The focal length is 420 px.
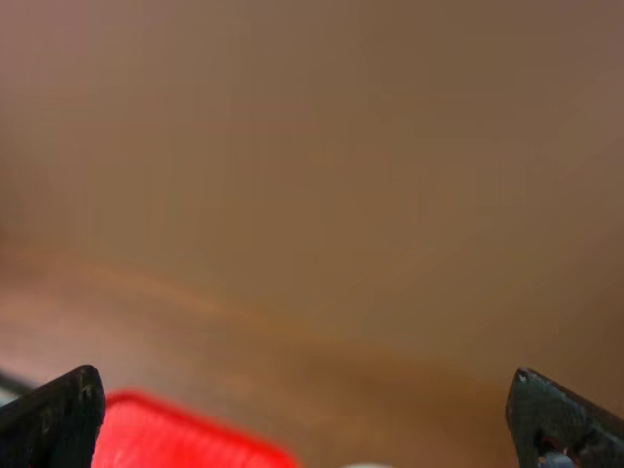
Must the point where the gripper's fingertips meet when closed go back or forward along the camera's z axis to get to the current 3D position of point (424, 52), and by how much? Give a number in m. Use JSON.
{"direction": "forward", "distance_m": 0.365}

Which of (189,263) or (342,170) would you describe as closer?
(342,170)

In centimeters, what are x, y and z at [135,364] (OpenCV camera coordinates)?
(-26.2, 19.4, 62.1)

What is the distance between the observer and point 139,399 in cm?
56.5

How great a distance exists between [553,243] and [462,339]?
202 mm

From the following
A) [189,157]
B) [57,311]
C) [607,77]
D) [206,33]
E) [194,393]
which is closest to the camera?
[607,77]

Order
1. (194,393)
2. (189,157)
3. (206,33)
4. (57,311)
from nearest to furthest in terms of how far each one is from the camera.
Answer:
(206,33) → (194,393) → (189,157) → (57,311)

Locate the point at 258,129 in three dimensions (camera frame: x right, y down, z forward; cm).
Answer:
(-7.4, -14.4, 57.8)

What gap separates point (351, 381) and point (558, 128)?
429 millimetres

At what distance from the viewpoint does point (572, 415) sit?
2.90 inches

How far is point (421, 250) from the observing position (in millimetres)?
587

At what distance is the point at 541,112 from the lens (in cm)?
45.3

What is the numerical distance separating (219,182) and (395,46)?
0.324 metres

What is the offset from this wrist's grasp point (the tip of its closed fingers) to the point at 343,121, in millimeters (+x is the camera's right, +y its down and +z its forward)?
(41, -176, 437)

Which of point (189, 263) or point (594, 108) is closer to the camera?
point (594, 108)

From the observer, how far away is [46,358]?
24.31 inches

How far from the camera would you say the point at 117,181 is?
0.717 metres

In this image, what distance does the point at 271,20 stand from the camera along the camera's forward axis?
498 mm

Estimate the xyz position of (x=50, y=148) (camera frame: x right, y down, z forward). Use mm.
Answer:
(-464, -151, 733)

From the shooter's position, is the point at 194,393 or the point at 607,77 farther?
the point at 194,393

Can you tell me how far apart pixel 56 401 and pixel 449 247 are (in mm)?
547

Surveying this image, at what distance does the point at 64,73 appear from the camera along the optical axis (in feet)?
2.107

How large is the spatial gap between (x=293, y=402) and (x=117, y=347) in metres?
0.288

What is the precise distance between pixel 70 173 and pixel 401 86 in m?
0.598

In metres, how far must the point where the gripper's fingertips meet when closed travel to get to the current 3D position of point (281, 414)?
0.521

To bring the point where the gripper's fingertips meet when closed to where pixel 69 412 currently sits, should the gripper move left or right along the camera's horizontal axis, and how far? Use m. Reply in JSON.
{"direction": "left", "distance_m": 0.046}

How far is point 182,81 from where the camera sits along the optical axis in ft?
1.900
